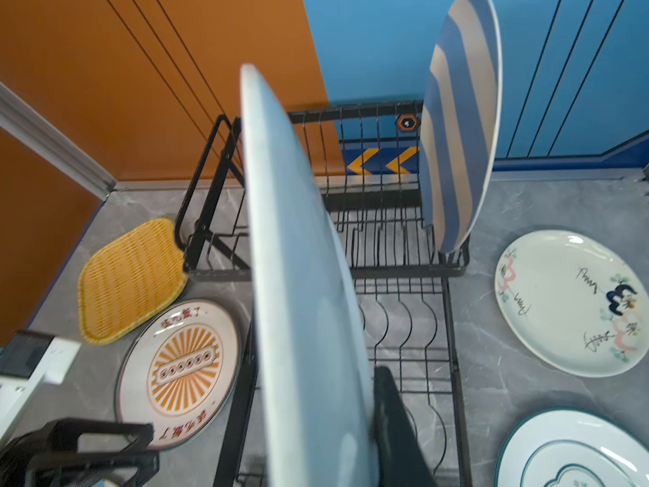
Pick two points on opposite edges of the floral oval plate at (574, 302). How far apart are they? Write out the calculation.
Actual span ≈ 19.5 cm
Edges: (528, 349), (620, 257)
Apparent span = √((620 − 528)² + (349 − 257)²) = 130 px
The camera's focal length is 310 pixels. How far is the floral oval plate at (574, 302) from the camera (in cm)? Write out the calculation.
Depth = focal length × actual span ÷ apparent span = 310 × 19.5 ÷ 130 = 46.5 cm
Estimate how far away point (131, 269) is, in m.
0.594
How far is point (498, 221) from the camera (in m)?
0.540
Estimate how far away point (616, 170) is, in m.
0.564
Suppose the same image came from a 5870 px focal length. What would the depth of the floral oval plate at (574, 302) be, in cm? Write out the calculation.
Depth = focal length × actual span ÷ apparent span = 5870 × 19.5 ÷ 130 = 880.5 cm
